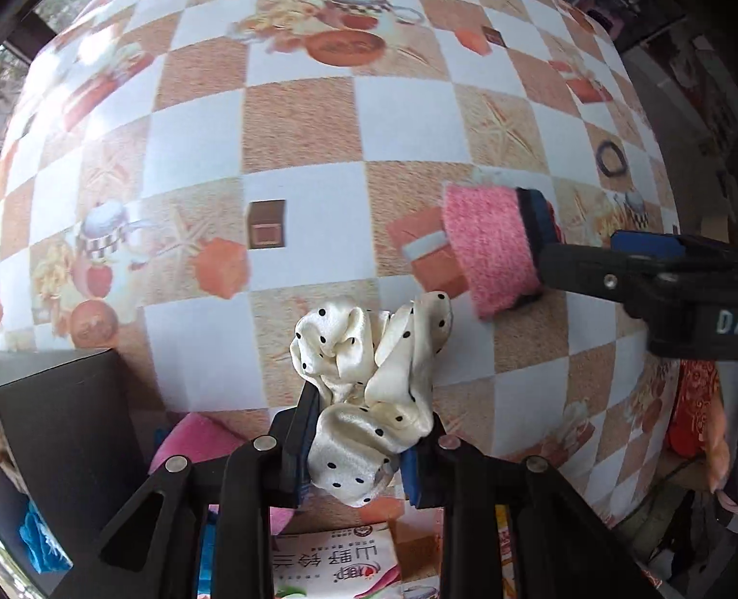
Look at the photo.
Is pixel <510, 320> or pixel <382, 440> the nearer one?
pixel <382, 440>
how far apart pixel <109, 320> and pixel <372, 381>
[mm] Just the number.
161
Where in the image can you see the checkered tablecloth? Not visible? Then just say "skip".
<304, 126>
